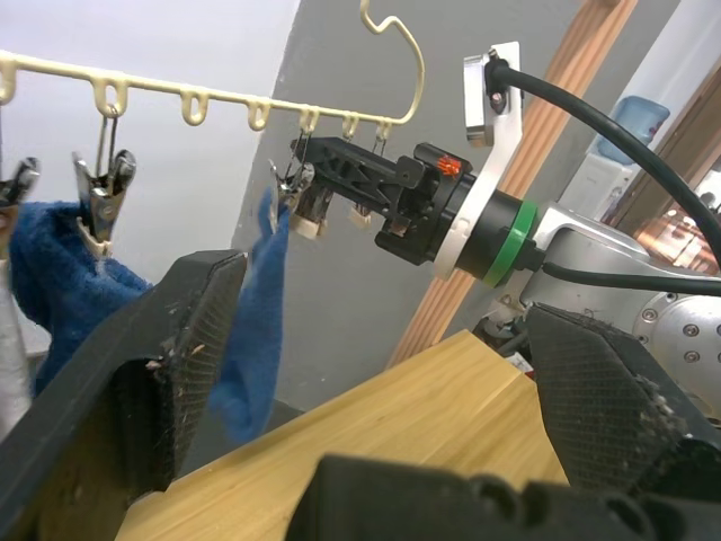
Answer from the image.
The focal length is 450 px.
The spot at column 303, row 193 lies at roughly 22.4 cm from the camera.
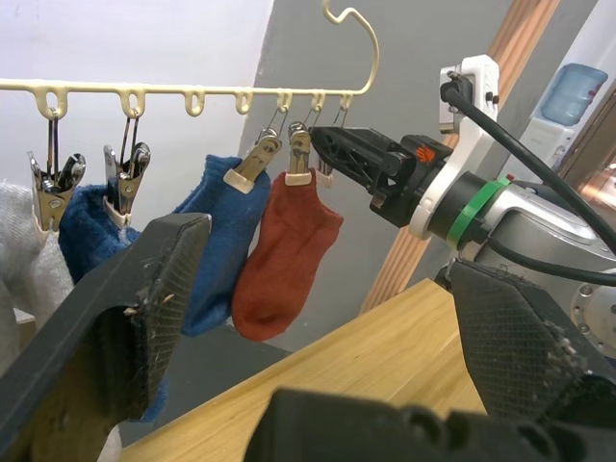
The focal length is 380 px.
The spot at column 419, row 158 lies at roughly 23.9 cm from the camera.
